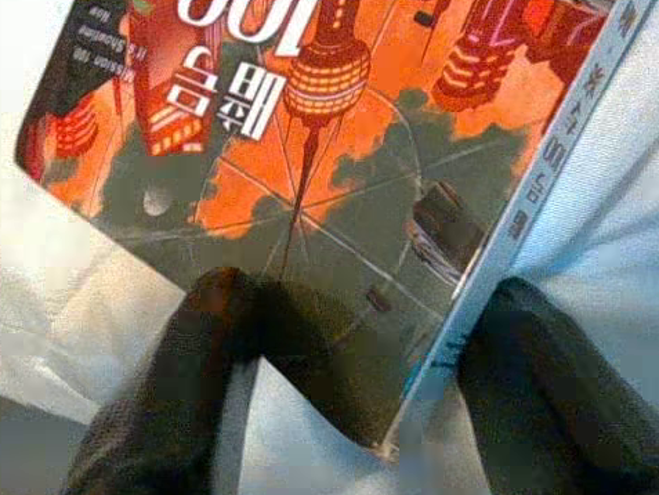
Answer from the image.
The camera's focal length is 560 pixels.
### What is the Euclidean distance between pixel <286, 436> and pixel <120, 6>?
(a) 5.4 cm
(b) 10.4 cm
b

### What is the Euclidean distance between pixel <500, 36> and pixel <253, 101>?
(a) 4.8 cm
(b) 2.3 cm
a

### What is the Euclidean distance between pixel <394, 344> and pixel <546, 154>?
(a) 3.7 cm
(b) 2.3 cm
a

### How far away from the viewer does pixel <286, 436> sit?
(a) 10.7 cm
(b) 3.9 cm
(c) 6.5 cm
a

